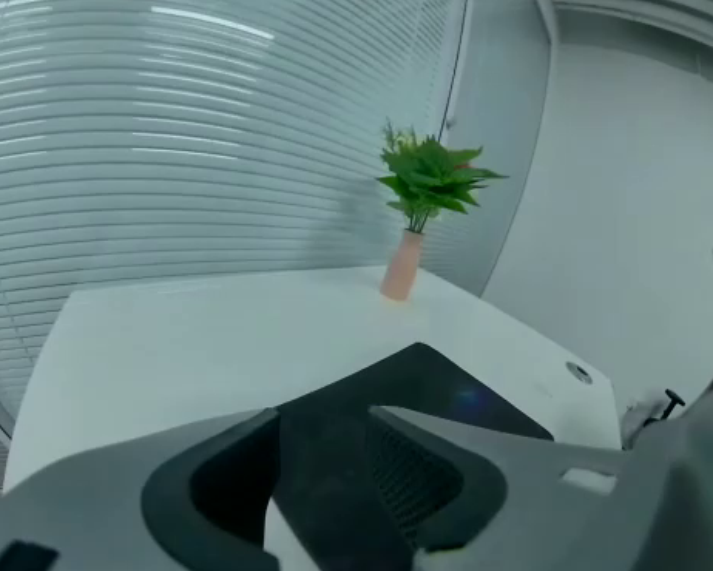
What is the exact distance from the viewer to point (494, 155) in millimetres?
865

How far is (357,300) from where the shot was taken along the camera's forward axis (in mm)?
407

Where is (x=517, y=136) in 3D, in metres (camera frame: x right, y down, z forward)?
(0.843, -0.759, 0.969)

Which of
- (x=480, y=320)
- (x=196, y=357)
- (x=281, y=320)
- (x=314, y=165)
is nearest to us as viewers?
(x=196, y=357)

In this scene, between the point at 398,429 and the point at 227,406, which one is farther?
the point at 227,406

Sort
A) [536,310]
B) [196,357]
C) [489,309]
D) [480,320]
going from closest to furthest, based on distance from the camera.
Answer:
[196,357] < [480,320] < [489,309] < [536,310]

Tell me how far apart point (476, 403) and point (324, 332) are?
206 millimetres

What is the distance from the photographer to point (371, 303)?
1.348 ft

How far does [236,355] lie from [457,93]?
81.9 cm

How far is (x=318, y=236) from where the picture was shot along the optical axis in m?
0.48

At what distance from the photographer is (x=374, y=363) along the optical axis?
27.2cm

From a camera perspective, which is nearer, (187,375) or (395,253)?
(187,375)

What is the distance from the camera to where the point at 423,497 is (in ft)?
0.22

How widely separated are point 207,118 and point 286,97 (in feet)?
0.44

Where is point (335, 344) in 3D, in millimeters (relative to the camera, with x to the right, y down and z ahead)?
(-25, 74, 284)

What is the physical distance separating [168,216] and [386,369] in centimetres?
38.0

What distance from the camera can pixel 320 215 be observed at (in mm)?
465

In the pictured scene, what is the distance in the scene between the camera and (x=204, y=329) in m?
0.24

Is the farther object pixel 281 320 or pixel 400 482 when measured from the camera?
pixel 281 320

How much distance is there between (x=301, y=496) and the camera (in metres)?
0.12

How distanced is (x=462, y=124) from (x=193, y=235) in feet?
2.64

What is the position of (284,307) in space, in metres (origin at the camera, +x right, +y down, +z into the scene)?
(-0.104, 0.033, 0.327)

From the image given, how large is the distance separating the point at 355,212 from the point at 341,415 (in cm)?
43.6
